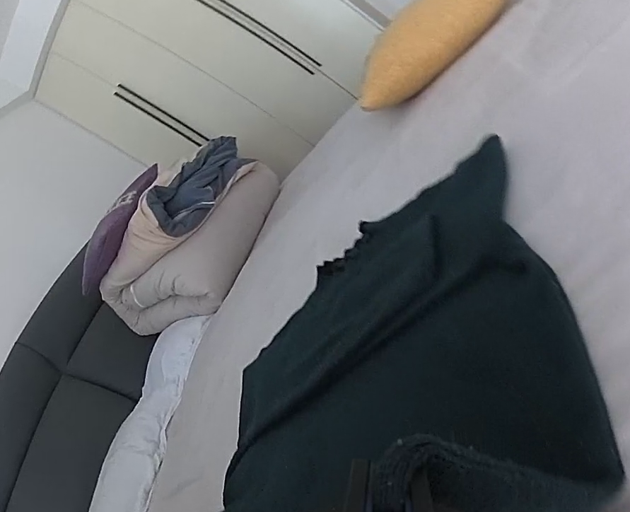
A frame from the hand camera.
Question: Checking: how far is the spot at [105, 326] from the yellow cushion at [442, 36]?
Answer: 1.69 metres.

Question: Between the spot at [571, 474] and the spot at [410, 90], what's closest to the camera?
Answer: The spot at [571, 474].

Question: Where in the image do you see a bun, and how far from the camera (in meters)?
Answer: This image doesn't seem to have a bun in it.

